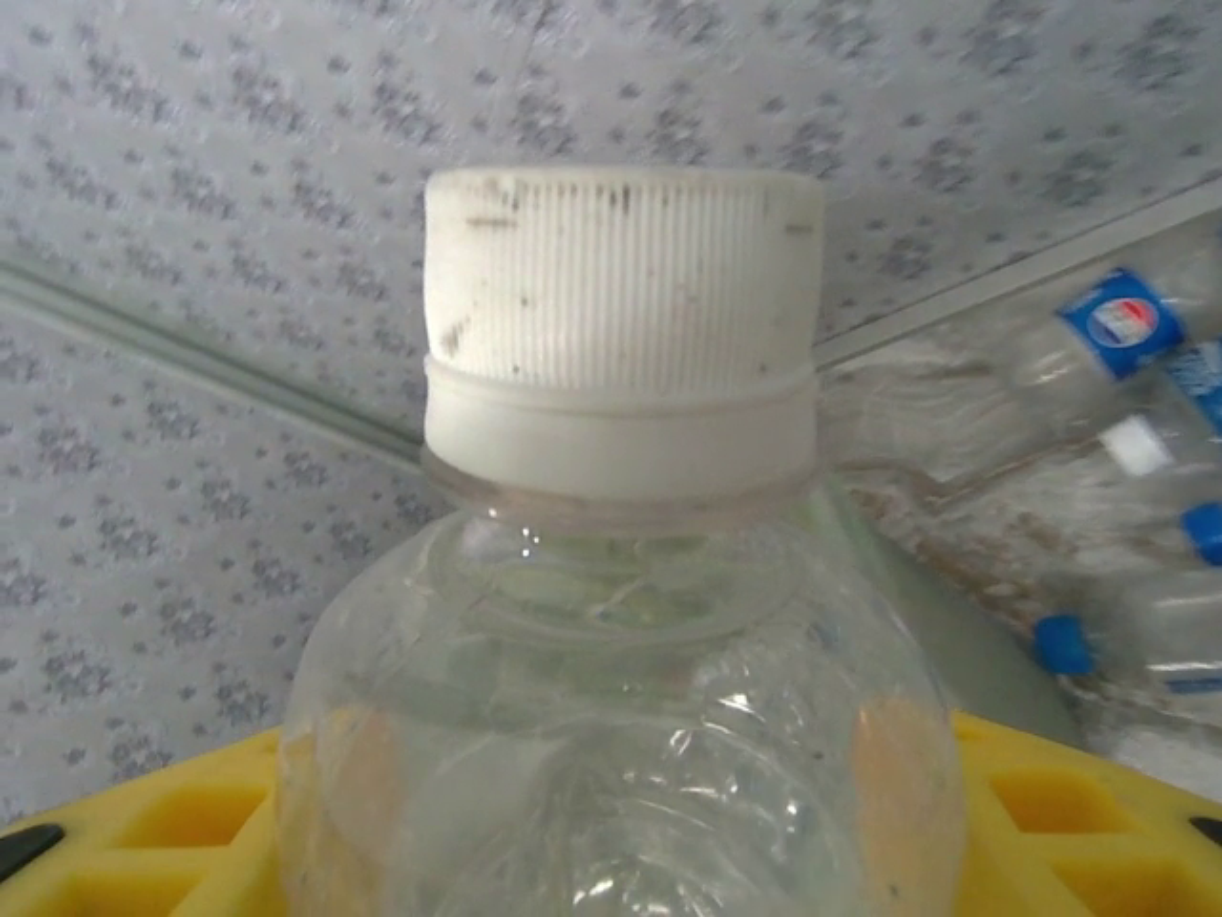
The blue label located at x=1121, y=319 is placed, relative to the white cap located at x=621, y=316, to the right in this shot.
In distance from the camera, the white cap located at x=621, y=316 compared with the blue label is closer.
